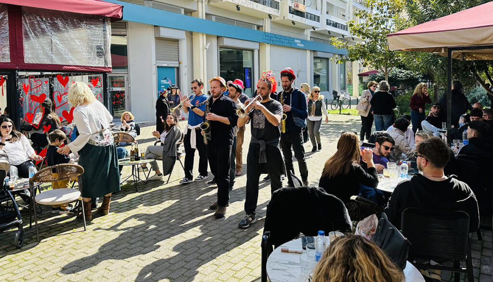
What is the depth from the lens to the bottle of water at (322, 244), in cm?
285.4
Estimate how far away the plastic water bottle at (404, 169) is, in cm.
500.4
